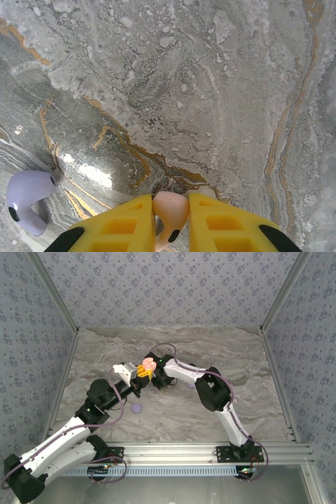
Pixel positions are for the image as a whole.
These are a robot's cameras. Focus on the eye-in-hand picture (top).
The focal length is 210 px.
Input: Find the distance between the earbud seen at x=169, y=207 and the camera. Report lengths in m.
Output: I'd estimate 0.083 metres.
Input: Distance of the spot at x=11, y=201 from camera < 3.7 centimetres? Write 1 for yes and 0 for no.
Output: 0
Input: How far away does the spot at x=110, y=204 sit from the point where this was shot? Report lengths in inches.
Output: Estimated at 3.7 inches.
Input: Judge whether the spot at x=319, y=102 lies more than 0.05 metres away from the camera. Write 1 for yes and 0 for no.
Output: 1
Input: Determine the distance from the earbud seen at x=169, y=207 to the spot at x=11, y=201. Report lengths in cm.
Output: Straight line: 6.0 centimetres.
